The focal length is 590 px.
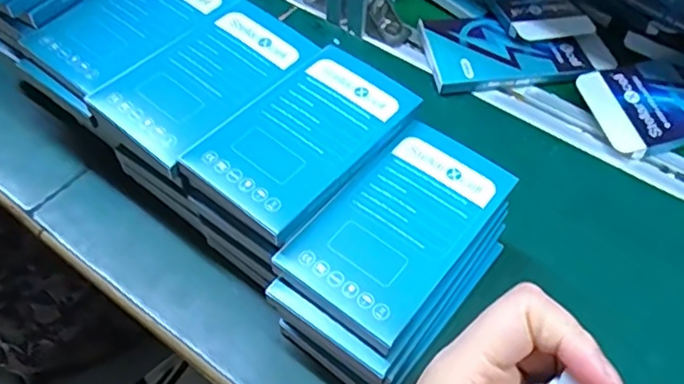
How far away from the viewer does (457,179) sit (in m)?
0.345

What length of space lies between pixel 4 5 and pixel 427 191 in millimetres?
288

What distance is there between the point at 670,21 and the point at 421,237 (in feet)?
1.100

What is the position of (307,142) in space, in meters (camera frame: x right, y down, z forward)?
(-0.020, -0.028, 0.340)

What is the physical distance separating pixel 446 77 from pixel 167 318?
0.280 metres

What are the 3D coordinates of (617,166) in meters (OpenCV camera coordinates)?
(0.208, -0.019, 0.447)

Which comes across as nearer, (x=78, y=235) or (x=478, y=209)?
(x=478, y=209)

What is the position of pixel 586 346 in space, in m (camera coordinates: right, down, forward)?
(0.083, 0.052, 0.201)

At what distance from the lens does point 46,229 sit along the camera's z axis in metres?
0.395

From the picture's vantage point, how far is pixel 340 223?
32.5 cm

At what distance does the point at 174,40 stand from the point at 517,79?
0.889ft

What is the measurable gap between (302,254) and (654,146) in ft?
0.963

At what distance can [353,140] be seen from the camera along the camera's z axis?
0.341 m

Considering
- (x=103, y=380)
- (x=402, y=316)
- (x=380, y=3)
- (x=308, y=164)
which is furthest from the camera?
(x=103, y=380)

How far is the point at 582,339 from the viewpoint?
202 millimetres

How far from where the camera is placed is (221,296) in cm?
37.0

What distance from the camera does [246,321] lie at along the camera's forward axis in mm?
358

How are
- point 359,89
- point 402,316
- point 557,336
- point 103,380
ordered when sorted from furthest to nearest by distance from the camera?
point 103,380 > point 359,89 > point 402,316 > point 557,336

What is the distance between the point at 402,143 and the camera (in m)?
0.358

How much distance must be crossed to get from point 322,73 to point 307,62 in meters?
0.014

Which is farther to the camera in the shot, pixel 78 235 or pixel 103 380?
pixel 103 380

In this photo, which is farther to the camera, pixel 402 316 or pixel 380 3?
pixel 380 3

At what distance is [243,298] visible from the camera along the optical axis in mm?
370
